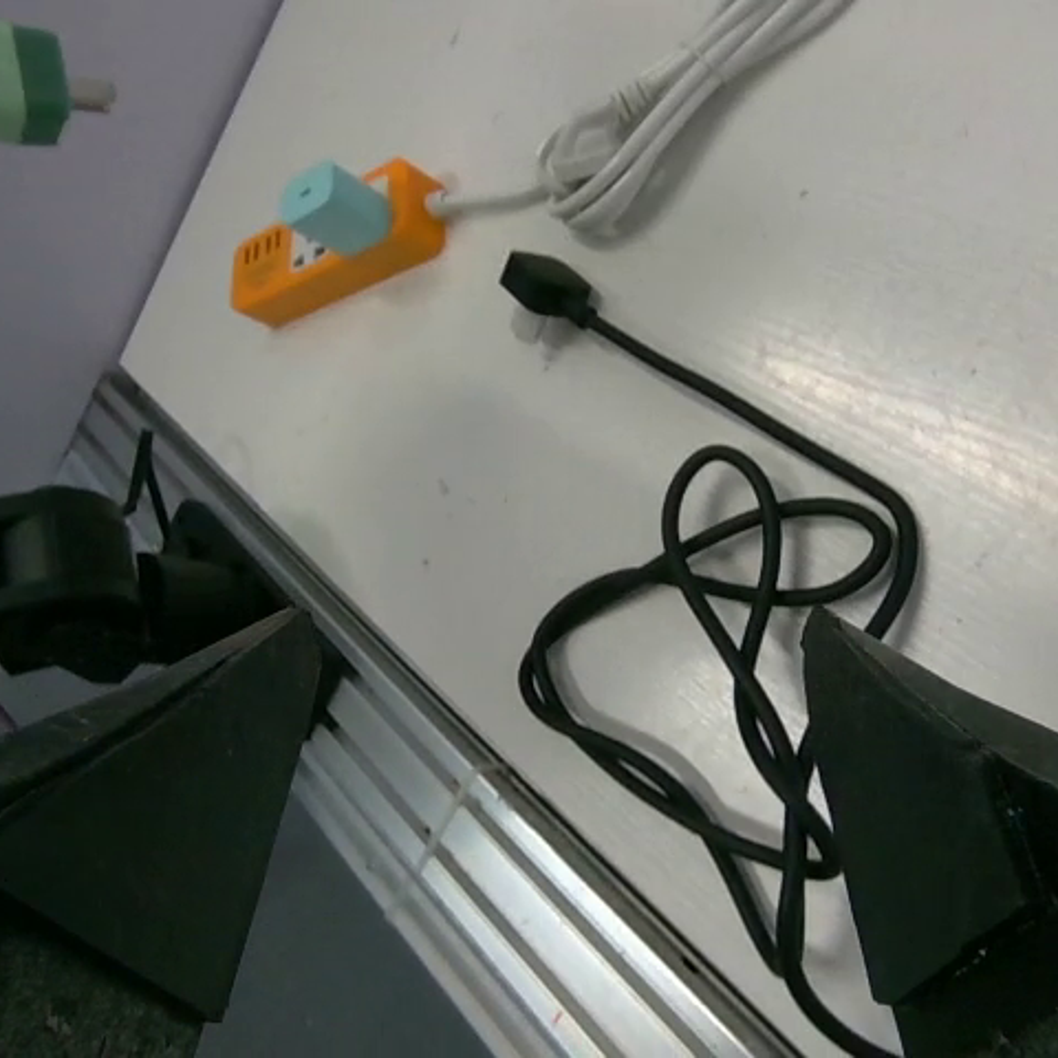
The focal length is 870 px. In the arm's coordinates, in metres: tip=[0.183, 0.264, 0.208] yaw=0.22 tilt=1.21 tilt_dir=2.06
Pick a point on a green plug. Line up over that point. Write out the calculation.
Green plug: pixel (23, 104)
Going straight down, the gripper lands at: (904, 687)
Gap right in the picture ≈ -0.177 m
Gap up in the picture ≈ 0.170 m
Picture right, in the arm's axes = (cos(yaw), sin(yaw)) = (cos(0.22), sin(0.22)) = (0.976, 0.218)
Picture up, in the arm's axes = (-sin(yaw), cos(yaw)) = (-0.218, 0.976)
Move = gap right × picture right + gap up × picture up = -0.177 × (0.976, 0.218) + 0.170 × (-0.218, 0.976) = (-0.210, 0.127) m
Target = tip + move = (0.183, 0.264) + (-0.210, 0.127) = (-0.027, 0.391) m
Distance to move = √((-0.210)² + 0.127²) = 0.245 m
Lined up already (within 0.02 m)? 0.245 ≥ 0.02, so no
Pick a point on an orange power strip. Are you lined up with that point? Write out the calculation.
Orange power strip: pixel (287, 276)
Going straight down, the gripper lands at: (904, 687)
Gap right in the picture ≈ -0.330 m
Gap up in the picture ≈ 0.254 m
Picture right, in the arm's axes = (cos(yaw), sin(yaw)) = (cos(0.22), sin(0.22)) = (0.976, 0.218)
Picture up, in the arm's axes = (-sin(yaw), cos(yaw)) = (-0.218, 0.976)
Move = gap right × picture right + gap up × picture up = -0.330 × (0.976, 0.218) + 0.254 × (-0.218, 0.976) = (-0.377, 0.176) m
Target = tip + move = (0.183, 0.264) + (-0.377, 0.176) = (-0.194, 0.440) m
Distance to move = √((-0.377)² + 0.176²) = 0.416 m
Lined up (within 0.02 m)? 0.416 ≥ 0.02, so no
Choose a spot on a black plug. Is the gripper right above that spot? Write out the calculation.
Black plug: pixel (536, 281)
Going straight down, the gripper lands at: (904, 687)
Gap right in the picture ≈ -0.138 m
Gap up in the picture ≈ 0.187 m
Picture right, in the arm's axes = (cos(yaw), sin(yaw)) = (cos(0.22), sin(0.22)) = (0.976, 0.218)
Picture up, in the arm's axes = (-sin(yaw), cos(yaw)) = (-0.218, 0.976)
Move = gap right × picture right + gap up × picture up = -0.138 × (0.976, 0.218) + 0.187 × (-0.218, 0.976) = (-0.175, 0.152) m
Target = tip + move = (0.183, 0.264) + (-0.175, 0.152) = (0.008, 0.416) m
Distance to move = √((-0.175)² + 0.152²) = 0.232 m
Lined up (within 0.02 m)? 0.232 ≥ 0.02, so no
